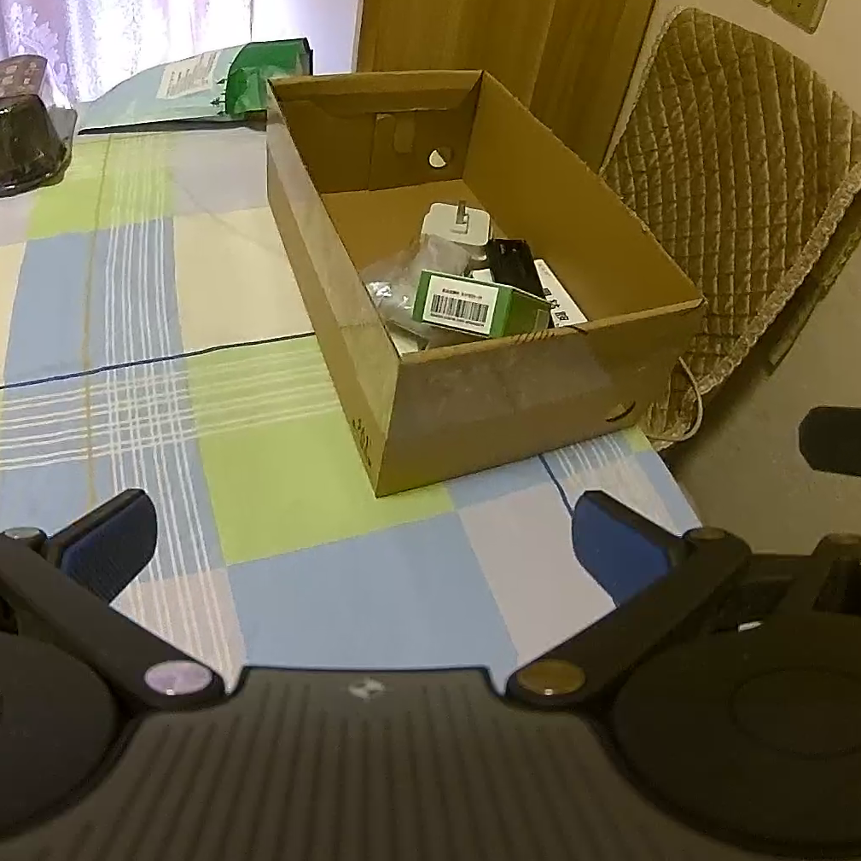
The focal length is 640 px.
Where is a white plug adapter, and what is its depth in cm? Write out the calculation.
Position in the image: (458, 223)
Edges: (426, 213), (490, 234)
Size in the image = √((490 - 426)² + (234 - 213)²) = 67 px
True size ≈ 5.9 cm
Distance from the camera = focal length · true size / size in the image = 640 · 5.9 / 67 = 56.4 cm
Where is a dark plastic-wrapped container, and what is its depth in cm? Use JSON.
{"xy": [14, 134], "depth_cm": 55.0}
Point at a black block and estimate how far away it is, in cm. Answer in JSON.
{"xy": [520, 264], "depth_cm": 51.0}
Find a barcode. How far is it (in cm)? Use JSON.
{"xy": [479, 306], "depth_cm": 34.5}
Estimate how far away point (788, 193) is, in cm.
65.2
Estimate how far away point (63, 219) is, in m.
0.554
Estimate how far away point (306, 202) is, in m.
0.417
